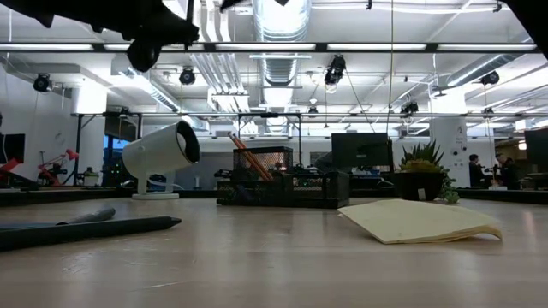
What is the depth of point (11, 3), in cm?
39.8
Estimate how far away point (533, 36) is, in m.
0.38
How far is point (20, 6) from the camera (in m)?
0.40
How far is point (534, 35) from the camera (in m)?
0.38
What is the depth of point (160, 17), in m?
0.40
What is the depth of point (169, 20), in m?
0.40
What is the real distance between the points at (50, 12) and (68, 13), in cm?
3.3
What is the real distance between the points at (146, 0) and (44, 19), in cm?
14.9
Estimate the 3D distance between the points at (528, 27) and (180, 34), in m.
0.49
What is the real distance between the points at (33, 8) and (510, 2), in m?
0.64
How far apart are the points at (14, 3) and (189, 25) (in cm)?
24.3
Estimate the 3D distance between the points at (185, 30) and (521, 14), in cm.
46.6
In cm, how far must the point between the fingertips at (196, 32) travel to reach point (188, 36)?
1.3
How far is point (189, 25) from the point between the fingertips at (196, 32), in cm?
1.4
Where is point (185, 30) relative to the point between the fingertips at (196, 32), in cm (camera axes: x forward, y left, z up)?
-1.5, 1.2, -0.3
